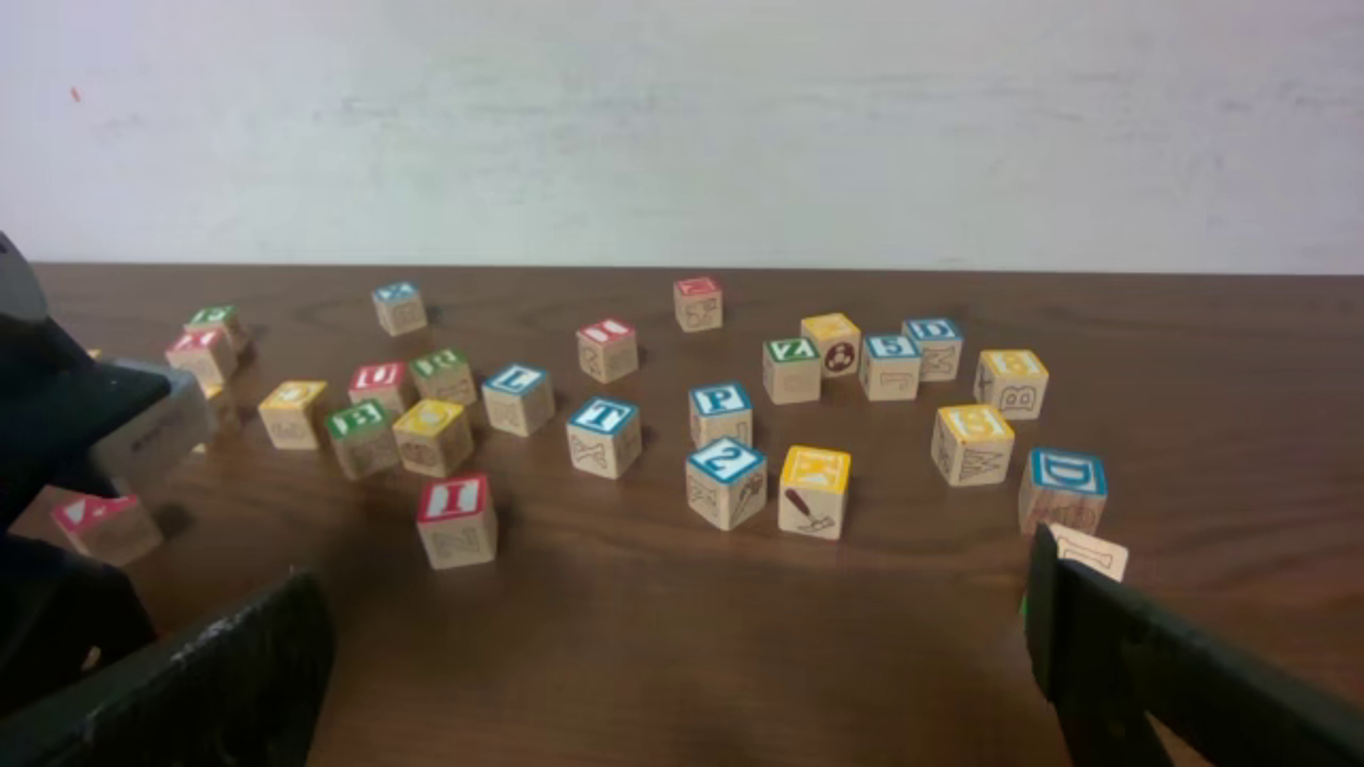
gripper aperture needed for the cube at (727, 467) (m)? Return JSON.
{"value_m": 0.039}
